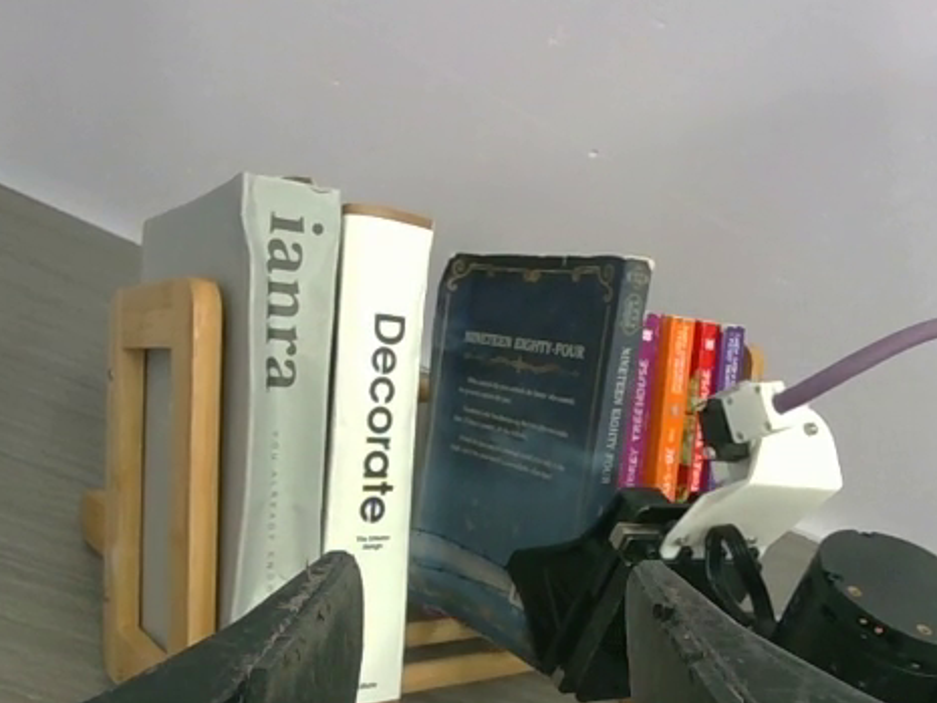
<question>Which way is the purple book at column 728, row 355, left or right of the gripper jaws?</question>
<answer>right</answer>
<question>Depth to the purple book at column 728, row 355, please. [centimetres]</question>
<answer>roughly 52.2 cm</answer>
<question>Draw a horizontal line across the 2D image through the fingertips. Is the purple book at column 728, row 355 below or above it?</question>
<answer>above</answer>
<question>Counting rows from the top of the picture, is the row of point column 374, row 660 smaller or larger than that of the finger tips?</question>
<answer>larger</answer>
